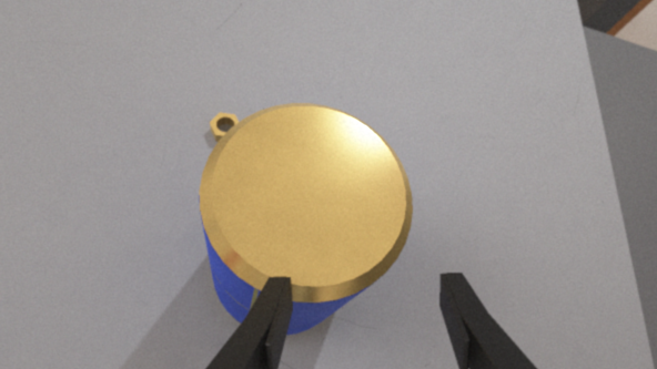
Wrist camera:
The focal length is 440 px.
the point at column 627, row 170 distance from viewpoint ... 34.1 centimetres
vertical error from the gripper's centerline to the nut at column 221, row 121, wrist view ... up by 2.6 centimetres
claw alignment to the can at column 302, row 209 ... left by 2.1 centimetres, then up by 1.9 centimetres
TCP to the can at column 302, row 209 along tool axis ... 1.9 centimetres
